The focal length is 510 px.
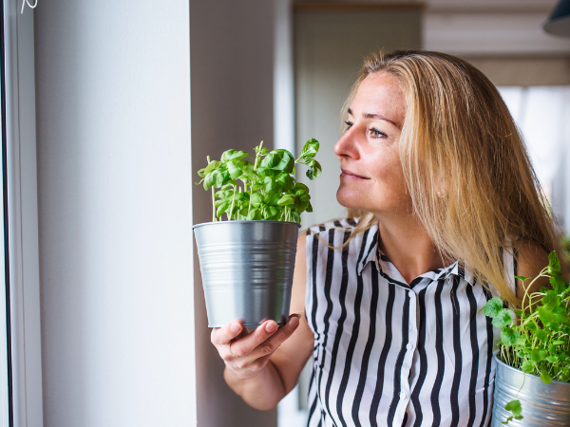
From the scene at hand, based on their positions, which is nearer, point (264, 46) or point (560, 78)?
point (264, 46)

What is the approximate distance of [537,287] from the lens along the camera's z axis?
980 mm

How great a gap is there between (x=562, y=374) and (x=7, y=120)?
0.85 meters

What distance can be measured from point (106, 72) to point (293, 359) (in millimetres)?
674

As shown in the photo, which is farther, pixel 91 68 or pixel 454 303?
pixel 454 303

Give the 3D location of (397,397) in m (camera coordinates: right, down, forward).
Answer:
(0.21, 0.35, 0.96)

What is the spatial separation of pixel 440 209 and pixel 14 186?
707mm

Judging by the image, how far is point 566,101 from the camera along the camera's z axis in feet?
13.6

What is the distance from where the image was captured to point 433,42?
173 inches

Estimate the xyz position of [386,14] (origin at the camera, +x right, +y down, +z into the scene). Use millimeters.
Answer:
(517, -1015, 2588)

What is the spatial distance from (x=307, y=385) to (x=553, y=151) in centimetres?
301

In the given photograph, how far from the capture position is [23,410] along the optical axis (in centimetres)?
76

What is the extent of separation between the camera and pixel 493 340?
3.22 ft

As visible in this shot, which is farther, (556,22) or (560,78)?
(560,78)

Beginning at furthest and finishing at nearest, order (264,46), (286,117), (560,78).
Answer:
1. (560,78)
2. (286,117)
3. (264,46)

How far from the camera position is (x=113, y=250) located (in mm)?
800

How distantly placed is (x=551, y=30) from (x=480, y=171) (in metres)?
1.11

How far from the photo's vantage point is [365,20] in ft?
8.56

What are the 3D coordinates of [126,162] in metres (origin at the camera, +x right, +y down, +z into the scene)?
(-0.24, -0.08, 0.79)

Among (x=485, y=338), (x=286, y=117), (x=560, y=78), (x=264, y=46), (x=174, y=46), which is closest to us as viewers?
(x=174, y=46)

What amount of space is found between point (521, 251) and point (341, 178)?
415 mm

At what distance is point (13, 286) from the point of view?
2.45 ft

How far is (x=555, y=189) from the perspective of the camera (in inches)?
168
